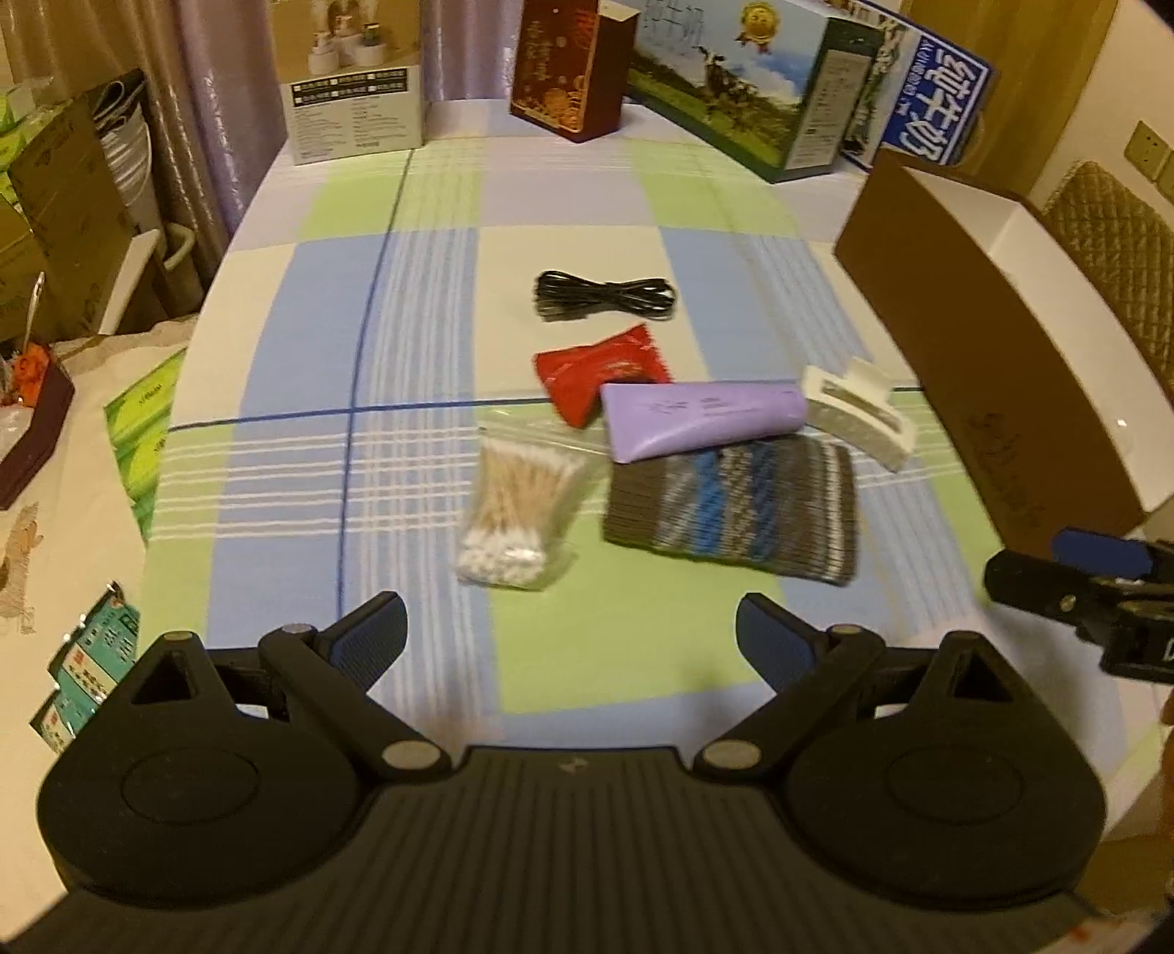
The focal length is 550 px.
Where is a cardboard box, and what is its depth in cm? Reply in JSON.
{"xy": [348, 57], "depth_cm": 34.5}
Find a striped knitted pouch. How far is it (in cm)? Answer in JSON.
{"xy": [768, 505], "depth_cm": 27.0}
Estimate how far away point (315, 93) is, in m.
0.364
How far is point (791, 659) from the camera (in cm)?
10.1
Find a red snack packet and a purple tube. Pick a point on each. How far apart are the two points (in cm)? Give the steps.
Red snack packet: at (572, 376), depth ≈ 29.7 cm
Purple tube: at (650, 419), depth ≈ 27.3 cm
Gap across the image ≈ 4.7 cm
Depth gap = 29.7 − 27.3 = 2.4 cm
Distance = √(gap across the image² + depth gap²) = √(4.7² + 2.4²) = 5.3 cm
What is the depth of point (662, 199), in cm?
43.9
